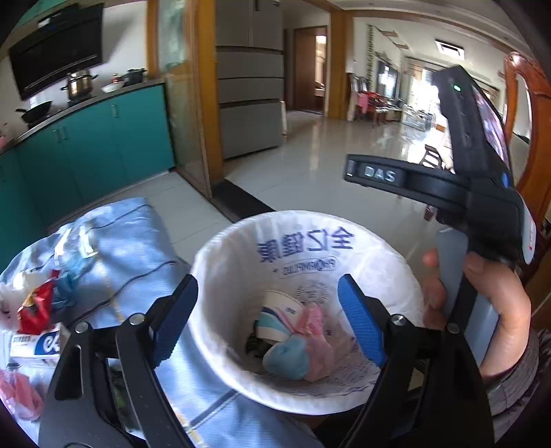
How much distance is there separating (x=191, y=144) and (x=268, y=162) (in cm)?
74.7

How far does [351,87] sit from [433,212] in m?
3.349

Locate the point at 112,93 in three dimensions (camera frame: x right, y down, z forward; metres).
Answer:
(-1.079, -0.891, 0.961)

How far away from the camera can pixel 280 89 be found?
1688mm

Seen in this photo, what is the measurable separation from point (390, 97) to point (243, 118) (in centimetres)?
472.0

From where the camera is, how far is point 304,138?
2410 mm

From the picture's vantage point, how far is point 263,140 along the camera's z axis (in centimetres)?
189.5

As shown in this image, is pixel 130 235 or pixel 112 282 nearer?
pixel 112 282

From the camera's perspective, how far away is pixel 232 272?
290mm

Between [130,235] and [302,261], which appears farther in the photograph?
[302,261]

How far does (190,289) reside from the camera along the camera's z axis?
0.331 feet

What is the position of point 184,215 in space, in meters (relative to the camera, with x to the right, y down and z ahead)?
(-0.478, -0.035, 1.161)

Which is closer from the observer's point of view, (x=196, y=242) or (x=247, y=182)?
(x=196, y=242)

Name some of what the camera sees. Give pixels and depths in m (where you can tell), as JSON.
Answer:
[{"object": "crumpled pink plastic bag", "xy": [319, 345], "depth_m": 0.273}, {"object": "pale blue wad", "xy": [288, 358], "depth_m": 0.249}, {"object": "striped paper cup", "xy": [279, 319], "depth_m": 0.323}, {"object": "white printed plastic bag", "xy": [310, 248], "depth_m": 0.351}, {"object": "red crinkled wrapper", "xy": [36, 307]}]

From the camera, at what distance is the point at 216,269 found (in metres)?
0.250

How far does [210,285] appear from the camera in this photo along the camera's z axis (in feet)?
0.740

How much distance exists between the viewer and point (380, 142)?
2.572 meters

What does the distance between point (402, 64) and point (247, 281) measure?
6.601m
